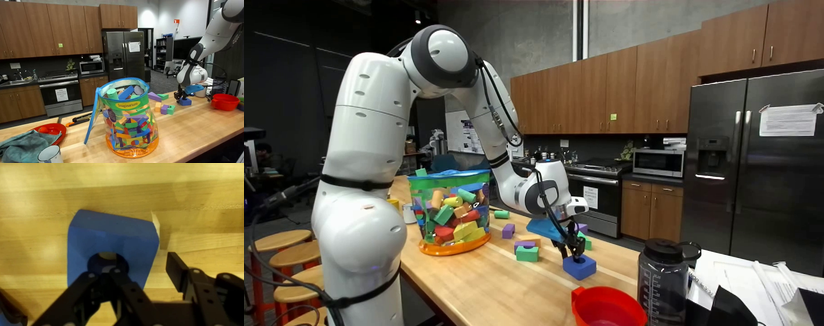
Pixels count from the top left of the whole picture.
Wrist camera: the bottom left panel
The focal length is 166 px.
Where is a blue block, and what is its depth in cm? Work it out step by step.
Location: (112, 242)
Endpoints: (67, 248), (157, 250)
Apparent size = sqrt((157 - 67)**2 + (250 - 248)**2) = 90 px
Real size ~ 7.5 cm
Depth = focal length * real size / apparent size = 166 * 7.5 / 90 = 13.8 cm
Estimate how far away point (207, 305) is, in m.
0.083
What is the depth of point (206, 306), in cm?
8.1
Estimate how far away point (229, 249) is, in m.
0.174
